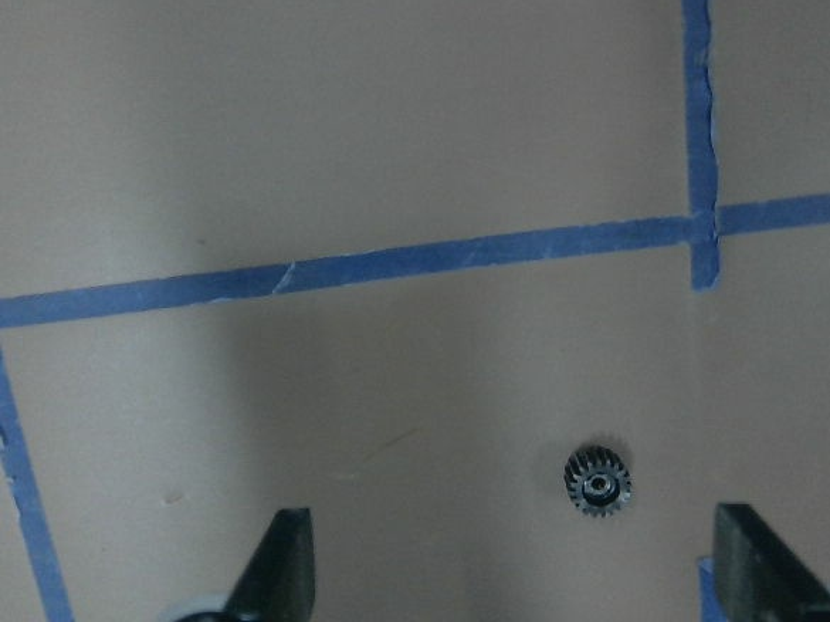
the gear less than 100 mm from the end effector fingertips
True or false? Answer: true
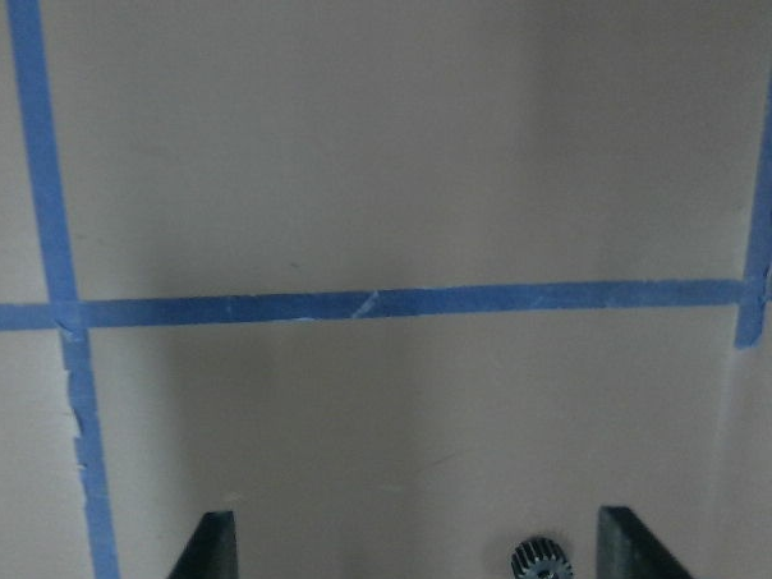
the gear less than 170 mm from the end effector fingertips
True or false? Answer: true
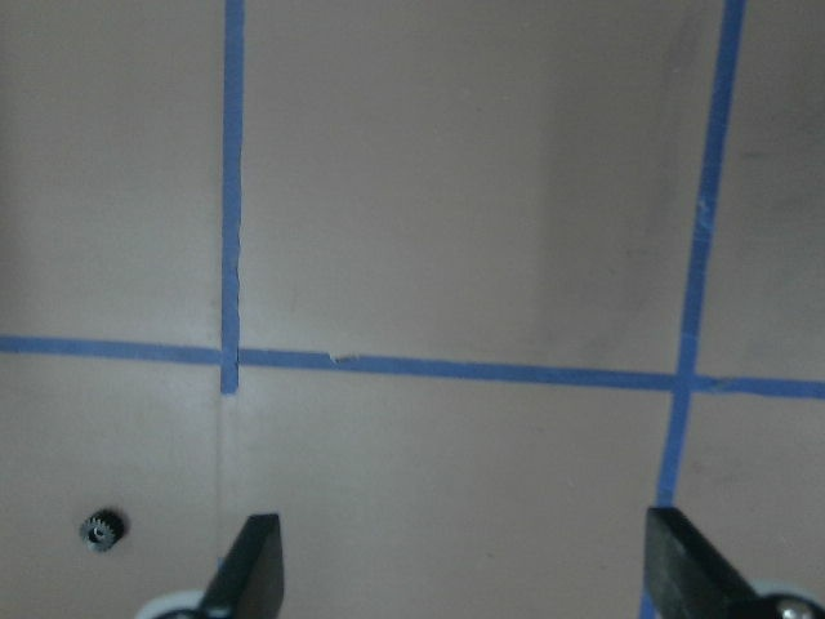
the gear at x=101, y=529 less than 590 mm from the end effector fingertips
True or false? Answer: true
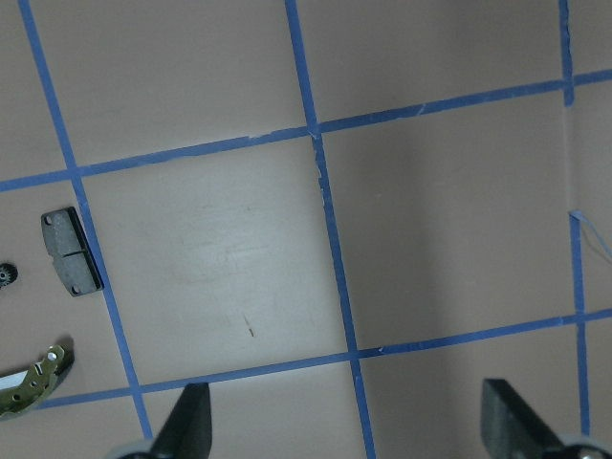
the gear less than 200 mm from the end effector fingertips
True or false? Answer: false
